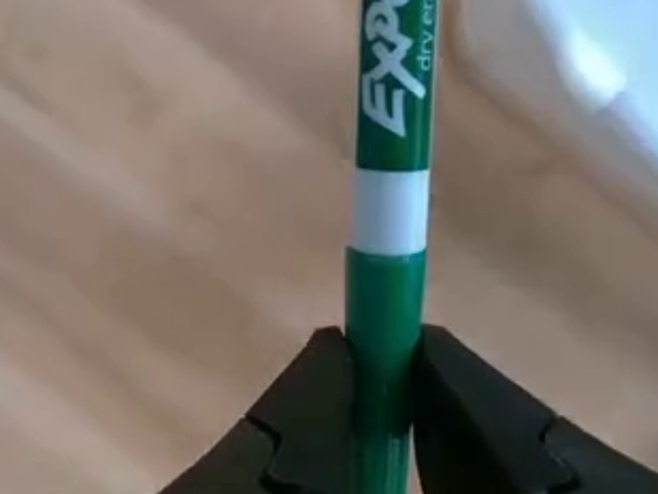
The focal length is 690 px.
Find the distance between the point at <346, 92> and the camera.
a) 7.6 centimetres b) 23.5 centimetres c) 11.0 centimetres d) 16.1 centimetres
b
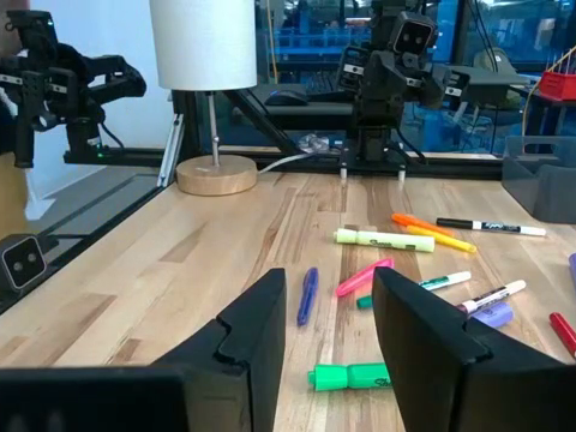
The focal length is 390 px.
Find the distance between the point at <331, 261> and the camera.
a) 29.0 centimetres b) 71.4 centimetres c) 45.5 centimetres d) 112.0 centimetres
c
